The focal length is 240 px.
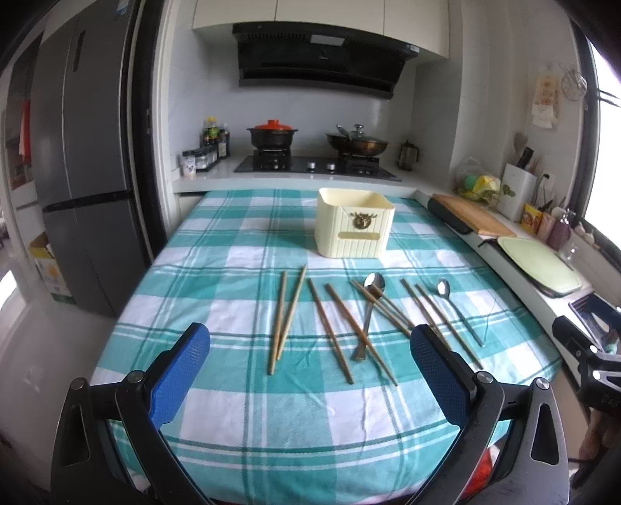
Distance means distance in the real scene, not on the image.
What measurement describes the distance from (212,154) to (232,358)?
41.32 inches

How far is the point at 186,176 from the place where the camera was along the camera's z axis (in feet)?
2.865

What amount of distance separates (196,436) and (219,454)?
0.036 metres

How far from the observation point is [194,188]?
0.857 meters

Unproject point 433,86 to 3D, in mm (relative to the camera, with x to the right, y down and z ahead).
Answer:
(707, -967, 964)

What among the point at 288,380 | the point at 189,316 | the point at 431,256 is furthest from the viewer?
the point at 431,256

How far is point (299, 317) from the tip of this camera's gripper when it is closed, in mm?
261

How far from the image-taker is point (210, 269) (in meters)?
0.471

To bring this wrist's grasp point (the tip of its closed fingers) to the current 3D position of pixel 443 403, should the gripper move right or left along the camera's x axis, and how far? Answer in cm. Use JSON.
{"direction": "right", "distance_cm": 5.4}

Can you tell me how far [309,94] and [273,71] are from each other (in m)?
0.270

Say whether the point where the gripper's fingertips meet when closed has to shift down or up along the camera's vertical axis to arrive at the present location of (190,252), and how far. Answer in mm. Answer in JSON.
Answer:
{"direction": "up", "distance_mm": 46}

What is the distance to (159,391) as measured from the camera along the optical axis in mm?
62

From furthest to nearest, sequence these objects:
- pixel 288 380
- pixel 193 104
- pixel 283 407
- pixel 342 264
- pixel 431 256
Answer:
pixel 193 104 → pixel 431 256 → pixel 342 264 → pixel 288 380 → pixel 283 407

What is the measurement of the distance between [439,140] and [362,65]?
0.575 m

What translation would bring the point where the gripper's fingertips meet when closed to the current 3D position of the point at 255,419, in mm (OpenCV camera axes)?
(-62, 155, 100)

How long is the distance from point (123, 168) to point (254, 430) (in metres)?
1.003

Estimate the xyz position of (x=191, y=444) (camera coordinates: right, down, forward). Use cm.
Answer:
(-13.3, 21.2, 18.5)

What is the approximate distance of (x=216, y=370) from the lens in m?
0.283

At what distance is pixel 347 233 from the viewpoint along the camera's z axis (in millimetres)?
509

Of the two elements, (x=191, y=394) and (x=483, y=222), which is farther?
(x=483, y=222)

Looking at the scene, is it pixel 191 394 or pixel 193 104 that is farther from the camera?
pixel 193 104

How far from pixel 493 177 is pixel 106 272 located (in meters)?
1.964

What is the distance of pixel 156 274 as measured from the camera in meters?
0.437

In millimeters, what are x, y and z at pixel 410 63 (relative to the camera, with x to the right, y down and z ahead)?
(655, -1245, 1060)

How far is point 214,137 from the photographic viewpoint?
3.688 ft

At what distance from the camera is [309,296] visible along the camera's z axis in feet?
1.409

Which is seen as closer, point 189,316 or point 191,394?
point 191,394
